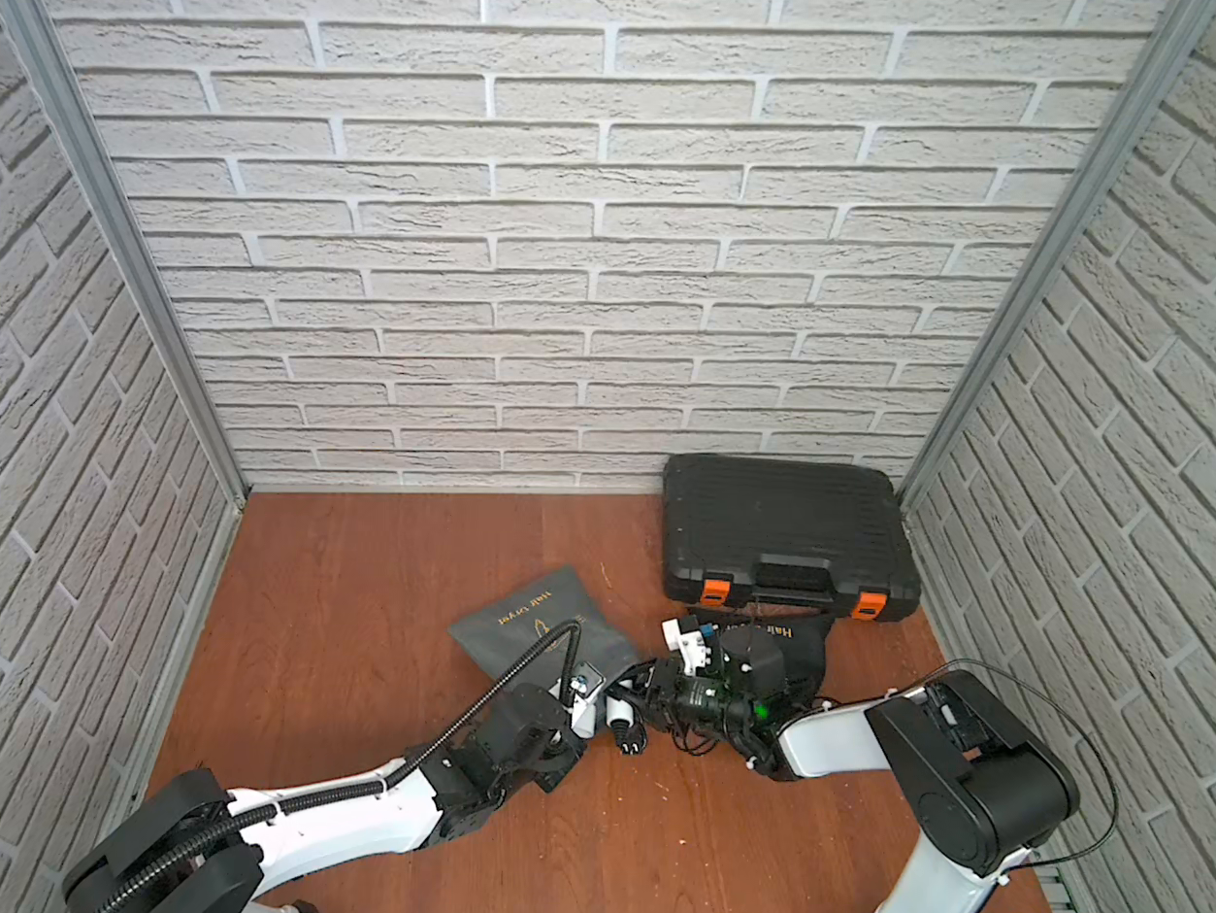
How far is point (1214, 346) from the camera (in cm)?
69.8
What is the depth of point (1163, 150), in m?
0.768
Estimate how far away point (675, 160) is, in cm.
84.4
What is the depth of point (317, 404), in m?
1.132
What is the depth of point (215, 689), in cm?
98.7
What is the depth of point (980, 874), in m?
0.506
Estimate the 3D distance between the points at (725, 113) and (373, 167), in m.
0.420
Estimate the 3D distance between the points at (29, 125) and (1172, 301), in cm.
123.9
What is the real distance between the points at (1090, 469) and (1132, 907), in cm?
51.2
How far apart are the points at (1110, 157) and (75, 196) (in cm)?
121.1
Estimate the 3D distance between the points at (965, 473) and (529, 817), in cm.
86.6
